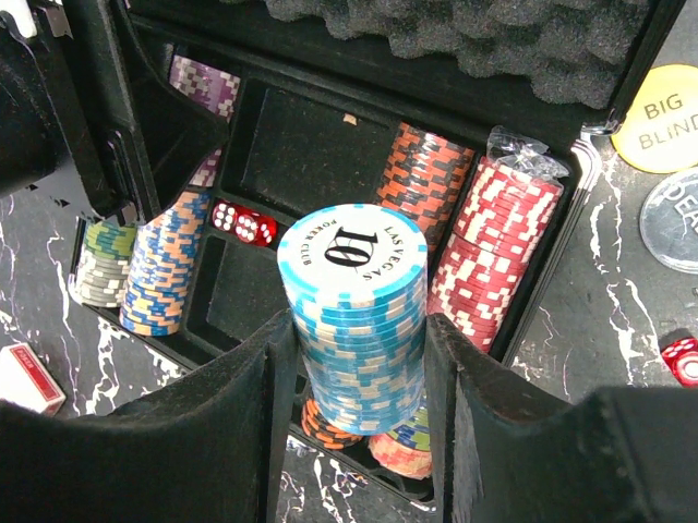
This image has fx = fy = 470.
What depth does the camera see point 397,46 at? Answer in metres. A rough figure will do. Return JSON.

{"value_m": 0.21}

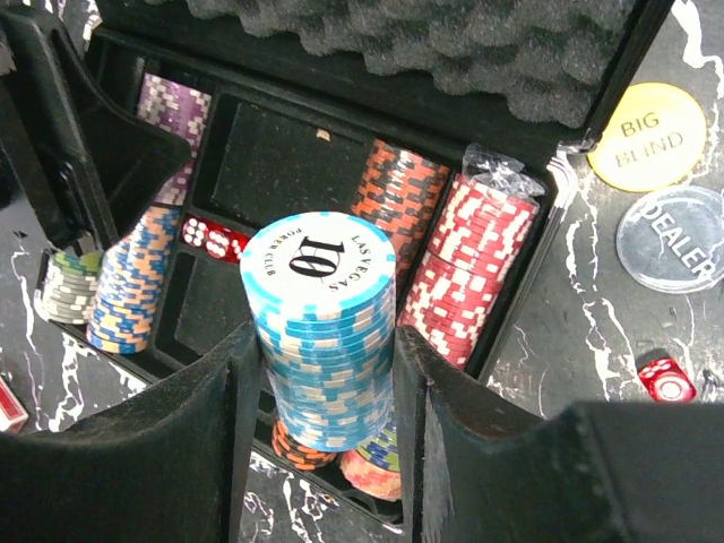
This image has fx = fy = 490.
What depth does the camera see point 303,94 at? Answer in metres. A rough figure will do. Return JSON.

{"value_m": 0.24}

